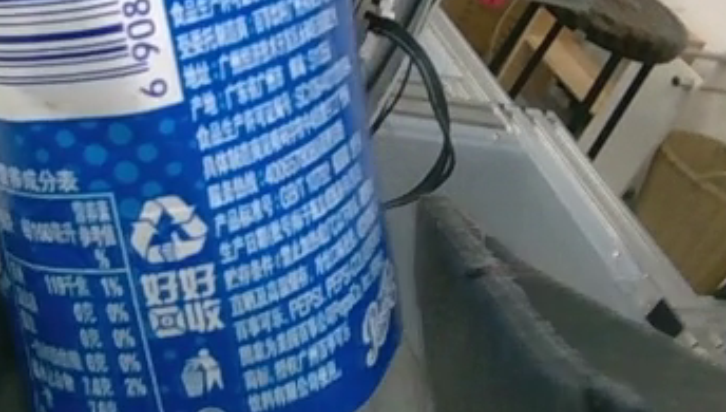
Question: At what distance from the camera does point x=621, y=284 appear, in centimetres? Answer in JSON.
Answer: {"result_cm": 85}

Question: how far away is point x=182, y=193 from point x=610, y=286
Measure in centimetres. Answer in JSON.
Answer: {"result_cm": 79}

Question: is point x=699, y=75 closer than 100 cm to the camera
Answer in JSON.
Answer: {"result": false}

